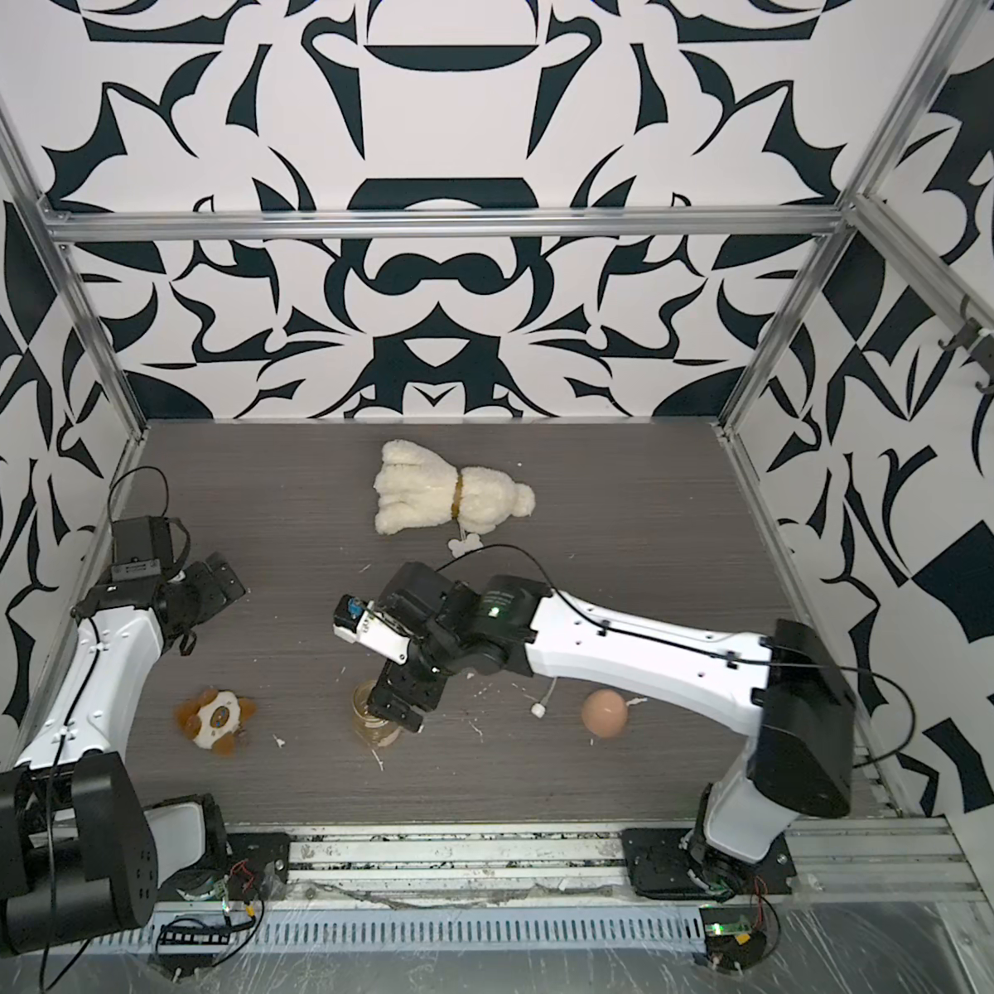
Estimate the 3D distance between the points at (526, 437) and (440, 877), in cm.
78.2
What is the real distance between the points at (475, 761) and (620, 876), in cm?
21.5
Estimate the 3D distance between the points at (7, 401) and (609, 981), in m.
1.052
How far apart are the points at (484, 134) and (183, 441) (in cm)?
75.8
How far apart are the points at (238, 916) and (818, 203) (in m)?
1.253
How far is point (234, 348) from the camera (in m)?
1.142
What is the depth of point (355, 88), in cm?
81.7
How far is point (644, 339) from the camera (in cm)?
114.0
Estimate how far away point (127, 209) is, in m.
0.947
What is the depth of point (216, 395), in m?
1.217
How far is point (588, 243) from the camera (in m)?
0.997
